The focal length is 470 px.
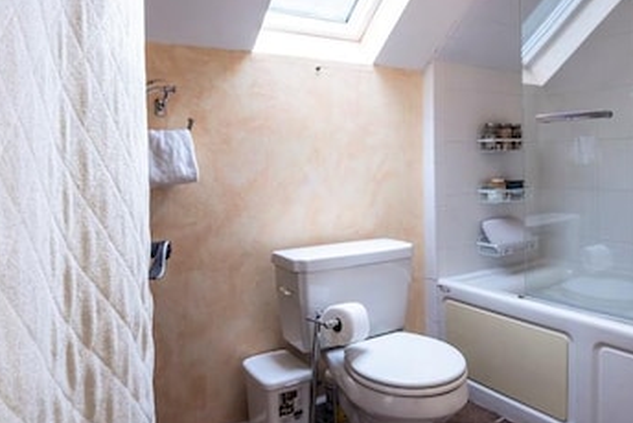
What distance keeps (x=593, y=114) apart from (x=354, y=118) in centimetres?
108

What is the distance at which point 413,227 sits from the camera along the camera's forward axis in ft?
7.71

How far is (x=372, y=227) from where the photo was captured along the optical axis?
222cm

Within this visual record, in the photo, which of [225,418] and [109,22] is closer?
[109,22]

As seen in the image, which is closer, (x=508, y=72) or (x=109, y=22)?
(x=109, y=22)

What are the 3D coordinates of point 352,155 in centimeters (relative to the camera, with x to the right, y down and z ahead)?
(18, -26, 214)

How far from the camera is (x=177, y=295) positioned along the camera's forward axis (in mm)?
1843

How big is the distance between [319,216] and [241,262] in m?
0.38

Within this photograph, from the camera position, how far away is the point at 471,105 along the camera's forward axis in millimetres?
2396

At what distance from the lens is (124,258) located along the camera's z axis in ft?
2.48

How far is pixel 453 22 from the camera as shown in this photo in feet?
6.75

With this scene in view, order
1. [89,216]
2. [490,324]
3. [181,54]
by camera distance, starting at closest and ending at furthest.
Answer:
1. [89,216]
2. [181,54]
3. [490,324]

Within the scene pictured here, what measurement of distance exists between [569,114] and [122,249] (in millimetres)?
2014

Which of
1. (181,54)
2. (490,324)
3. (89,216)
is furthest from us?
(490,324)

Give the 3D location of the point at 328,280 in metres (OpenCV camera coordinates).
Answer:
(0.06, 0.25, 1.83)

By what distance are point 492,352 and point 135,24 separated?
6.22 ft

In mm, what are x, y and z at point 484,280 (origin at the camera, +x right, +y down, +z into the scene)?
(866, 344, 2350)

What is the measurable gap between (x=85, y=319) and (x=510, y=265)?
2273mm

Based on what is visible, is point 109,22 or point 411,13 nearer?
point 109,22

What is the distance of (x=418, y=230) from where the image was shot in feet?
7.77

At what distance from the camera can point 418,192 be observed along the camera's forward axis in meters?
2.36

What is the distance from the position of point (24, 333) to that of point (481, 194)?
2.30m

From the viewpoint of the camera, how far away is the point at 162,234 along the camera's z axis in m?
1.81
